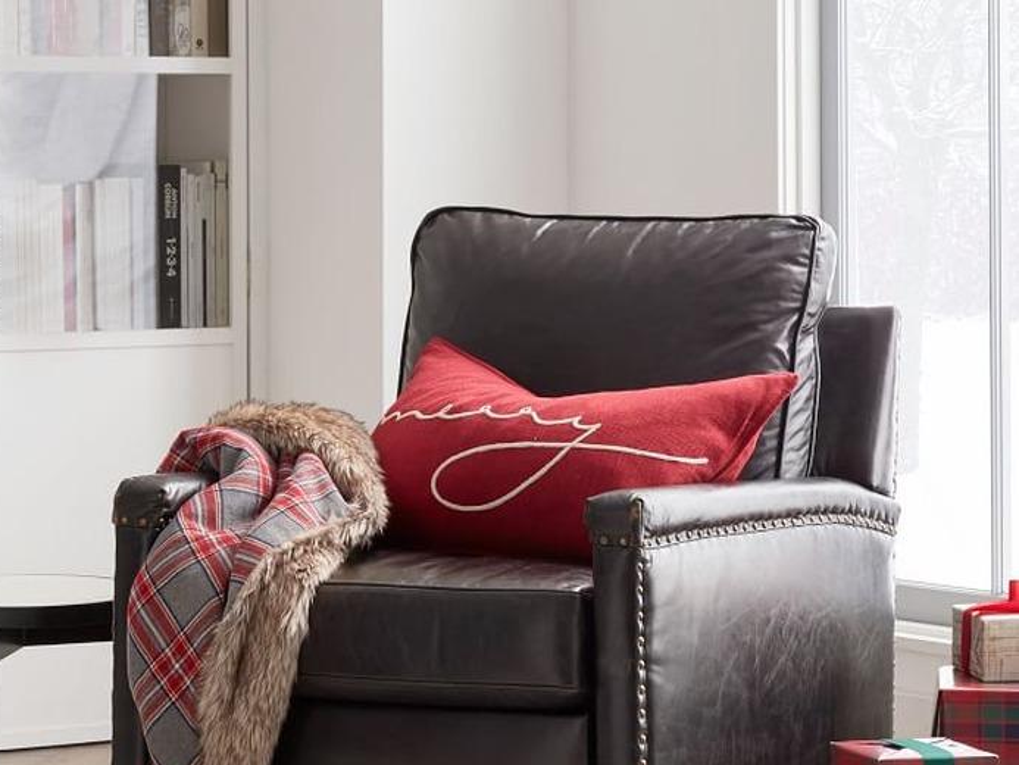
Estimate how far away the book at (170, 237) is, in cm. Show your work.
Edge pixels: (169, 164), (168, 329)
Real size ≈ 33.3 cm
Apparent size = √((169 - 168)² + (329 - 164)²) = 165 px
Focal length ≈ 3380 px
Depth = focal length × real size / apparent size = 3380 × 33.3 / 165 = 682.1 cm
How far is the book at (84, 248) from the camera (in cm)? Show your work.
Edge pixels: (84, 183), (85, 332)
Real size ≈ 29.6 cm
Apparent size = √((85 - 84)² + (332 - 183)²) = 149 px
Depth = focal length × real size / apparent size = 3380 × 29.6 / 149 = 671.5 cm
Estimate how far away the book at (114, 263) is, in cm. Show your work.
Edge pixels: (111, 178), (111, 331)
Real size ≈ 30.5 cm
Apparent size = 331 - 178 = 153 px
Depth = focal length × real size / apparent size = 3380 × 30.5 / 153 = 673.8 cm
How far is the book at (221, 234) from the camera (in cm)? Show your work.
Edge pixels: (221, 160), (222, 327)
Real size ≈ 34.2 cm
Apparent size = √((222 - 221)² + (327 - 160)²) = 167 px
Depth = focal length × real size / apparent size = 3380 × 34.2 / 167 = 692.2 cm
